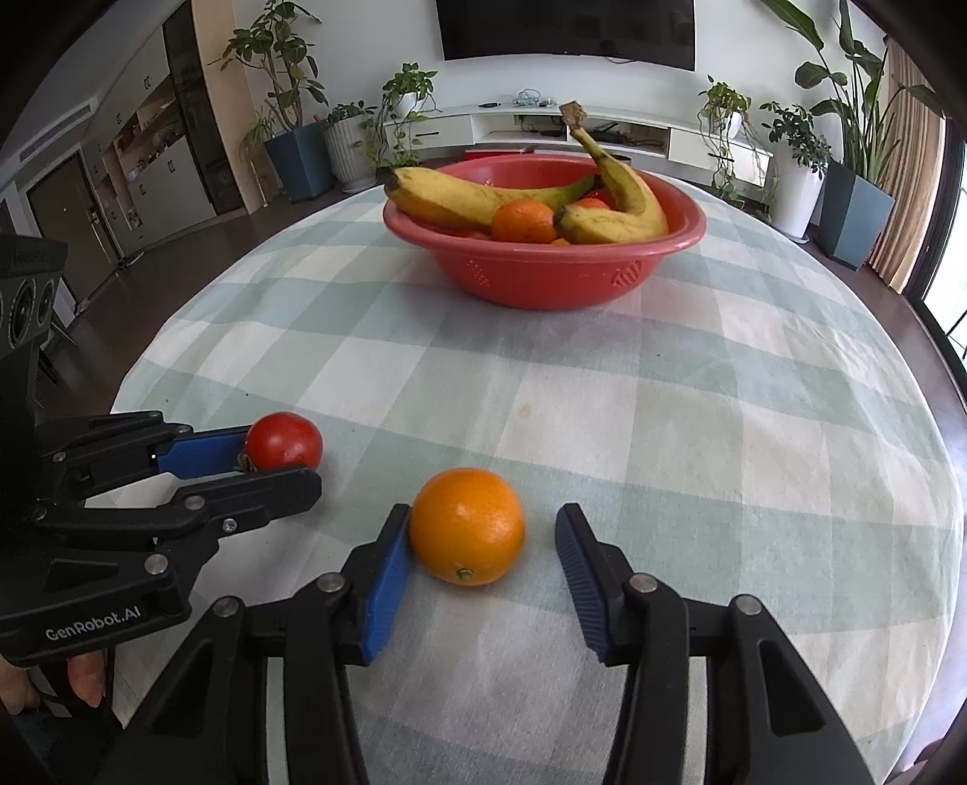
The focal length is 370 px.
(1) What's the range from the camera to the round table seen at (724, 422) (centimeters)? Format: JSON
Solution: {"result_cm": 14.1}
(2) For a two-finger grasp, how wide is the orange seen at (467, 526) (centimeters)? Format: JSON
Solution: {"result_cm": 3.5}
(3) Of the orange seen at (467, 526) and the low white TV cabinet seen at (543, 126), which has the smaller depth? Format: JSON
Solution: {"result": "orange"}
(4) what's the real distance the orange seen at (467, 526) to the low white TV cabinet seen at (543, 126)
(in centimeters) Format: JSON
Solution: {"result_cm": 225.5}
